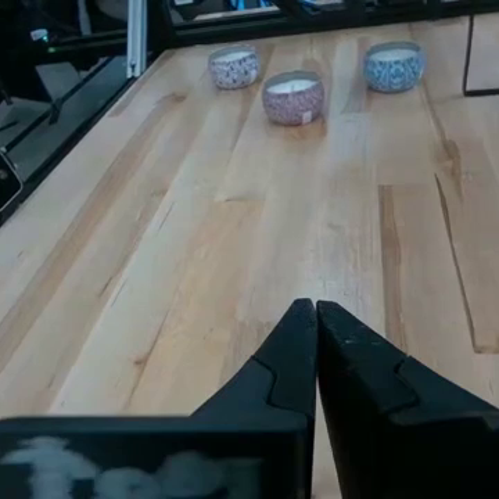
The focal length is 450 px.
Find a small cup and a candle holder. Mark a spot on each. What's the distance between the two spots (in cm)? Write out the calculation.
Small cup: at (391, 60), depth ≈ 44.4 cm
Candle holder: at (234, 64), depth ≈ 52.7 cm
Offset across the image ≈ 16.6 cm
Depth offset = 52.7 - 44.4 = 8.3 cm
Total distance = √(offset across the image² + depth offset²) = √(16.6² + 8.3²) = 18.6 cm
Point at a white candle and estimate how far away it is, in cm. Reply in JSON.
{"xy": [302, 83], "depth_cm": 44.7}
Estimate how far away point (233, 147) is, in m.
0.435
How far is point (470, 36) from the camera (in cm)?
51.1
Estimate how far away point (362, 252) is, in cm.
29.8
